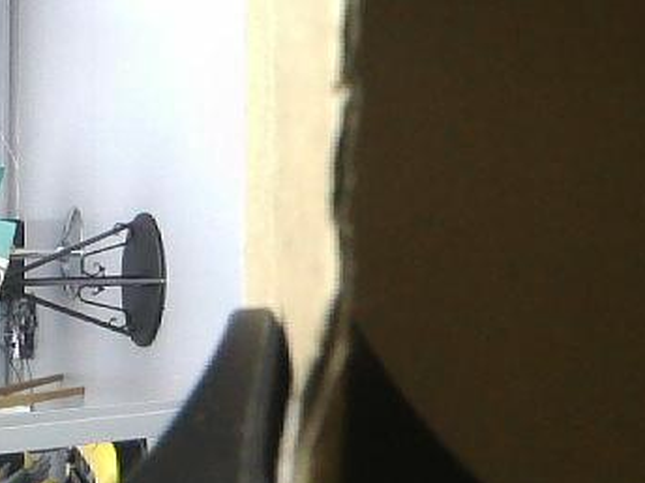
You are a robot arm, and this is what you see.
I need the actual distance from point (x=34, y=150) to point (x=259, y=407), not the on-screen one.
1) 6.85 m
2) 4.18 m
Answer: 2)
I'd like to know which is nearer the camera: point (x=77, y=289) or point (x=188, y=356).
1) point (x=188, y=356)
2) point (x=77, y=289)
Answer: 1)
In terms of distance from the camera, by what margin does point (x=0, y=49) exceed point (x=276, y=319)?
1) 2.25 m
2) 4.03 m
Answer: 2)
Roughly how far is point (x=77, y=289) from point (x=188, y=356) in the actual scene?
1) 1.81 m
2) 0.24 m
3) 0.92 m
4) 0.46 m
Answer: 3)
depth check: point (x=259, y=407) beyond point (x=34, y=150)?
1) Yes
2) No
Answer: 2)
Could you tell me how far apart point (x=81, y=278) and point (x=0, y=49) really are?
1) 1.33 m
2) 2.41 m
Answer: 1)
